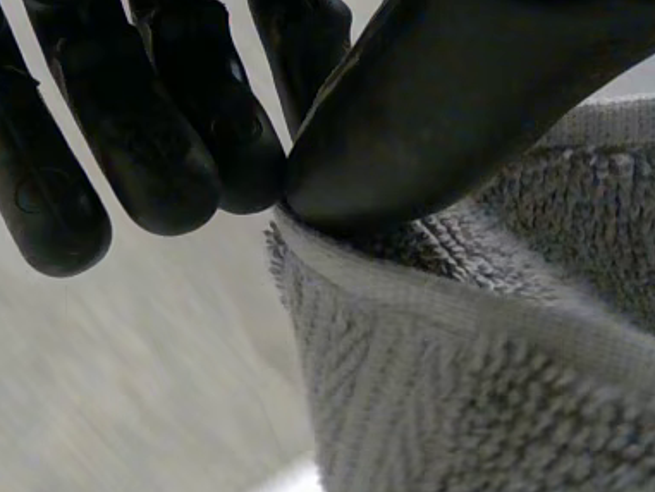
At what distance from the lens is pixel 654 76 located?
957 millimetres

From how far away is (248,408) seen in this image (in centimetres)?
61.9

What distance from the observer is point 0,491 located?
1.643ft

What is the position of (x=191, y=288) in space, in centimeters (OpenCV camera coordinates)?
(-12.3, 3.8, 60.1)

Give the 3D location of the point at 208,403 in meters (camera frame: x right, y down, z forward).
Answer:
(-0.107, 0.142, 0.599)

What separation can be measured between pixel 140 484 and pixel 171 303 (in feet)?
0.516

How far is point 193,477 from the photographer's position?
0.585m

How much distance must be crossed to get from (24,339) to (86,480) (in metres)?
0.128

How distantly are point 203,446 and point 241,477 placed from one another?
49 millimetres

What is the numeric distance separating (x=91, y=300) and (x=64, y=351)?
4.8 cm

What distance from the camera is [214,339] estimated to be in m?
0.607

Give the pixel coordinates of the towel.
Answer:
[535,432]

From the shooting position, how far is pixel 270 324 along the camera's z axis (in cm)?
63.8

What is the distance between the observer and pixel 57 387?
0.531 m

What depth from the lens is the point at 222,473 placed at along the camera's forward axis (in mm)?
600
